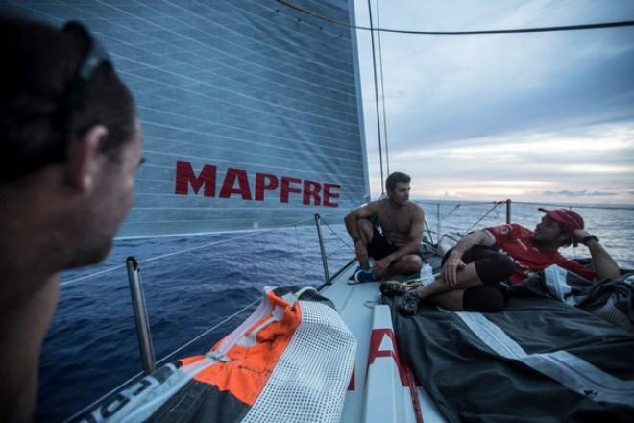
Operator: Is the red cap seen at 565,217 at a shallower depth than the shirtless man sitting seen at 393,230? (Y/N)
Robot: Y.
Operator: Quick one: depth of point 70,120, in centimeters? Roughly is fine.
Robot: Around 57 cm.
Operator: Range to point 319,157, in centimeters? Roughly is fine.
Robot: Around 243 cm.
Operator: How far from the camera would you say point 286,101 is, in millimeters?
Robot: Around 2187 mm.
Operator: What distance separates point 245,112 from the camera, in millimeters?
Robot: Around 1996 mm.
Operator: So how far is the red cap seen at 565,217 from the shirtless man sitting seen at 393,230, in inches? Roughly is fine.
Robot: Around 42 in.
